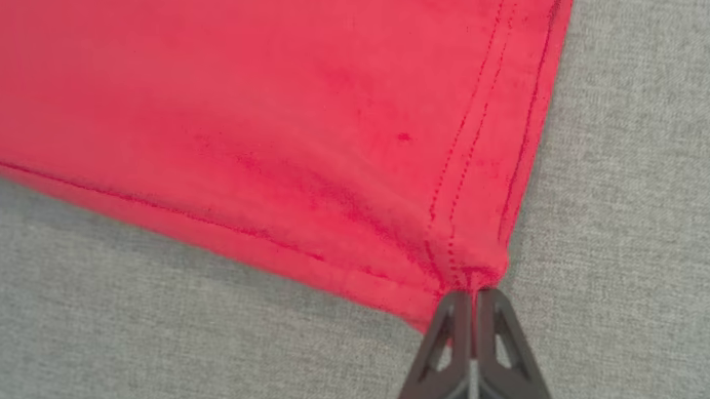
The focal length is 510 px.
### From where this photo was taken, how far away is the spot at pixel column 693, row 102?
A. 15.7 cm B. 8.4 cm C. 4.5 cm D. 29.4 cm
A. 15.7 cm

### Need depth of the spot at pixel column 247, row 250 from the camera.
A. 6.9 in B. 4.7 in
A. 6.9 in

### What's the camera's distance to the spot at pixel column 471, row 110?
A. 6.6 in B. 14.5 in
A. 6.6 in

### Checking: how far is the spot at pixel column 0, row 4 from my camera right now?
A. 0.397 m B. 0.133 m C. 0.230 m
C. 0.230 m

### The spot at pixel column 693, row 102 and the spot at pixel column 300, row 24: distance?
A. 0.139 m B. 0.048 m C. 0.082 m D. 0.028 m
A. 0.139 m

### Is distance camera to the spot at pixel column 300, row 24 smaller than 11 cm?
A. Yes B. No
B. No

